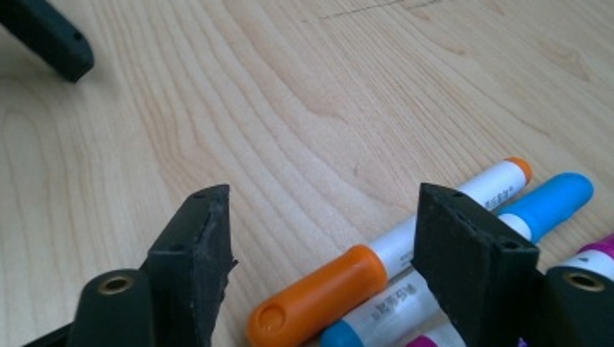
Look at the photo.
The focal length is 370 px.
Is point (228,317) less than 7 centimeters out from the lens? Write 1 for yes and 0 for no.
0
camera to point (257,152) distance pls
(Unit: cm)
15.7 centimeters
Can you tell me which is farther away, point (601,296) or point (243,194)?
point (243,194)
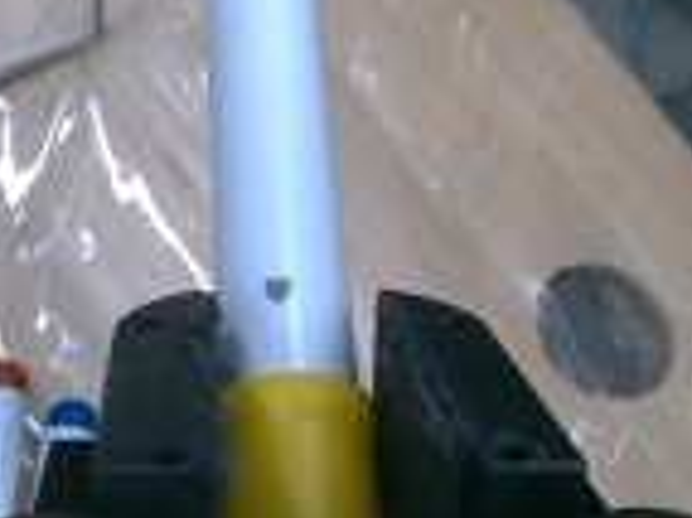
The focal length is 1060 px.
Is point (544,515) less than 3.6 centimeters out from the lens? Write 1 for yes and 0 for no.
0
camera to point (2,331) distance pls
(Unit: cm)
29.7 centimeters
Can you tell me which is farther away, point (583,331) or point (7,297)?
point (583,331)
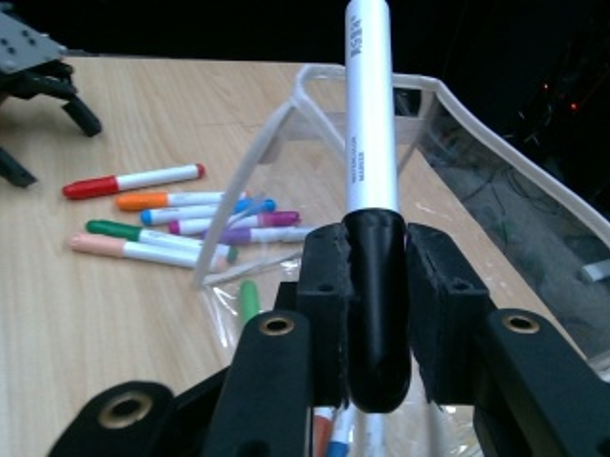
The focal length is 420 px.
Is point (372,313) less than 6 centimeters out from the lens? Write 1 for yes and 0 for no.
0
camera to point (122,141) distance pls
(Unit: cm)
48.5 centimeters
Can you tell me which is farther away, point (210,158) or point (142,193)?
point (210,158)
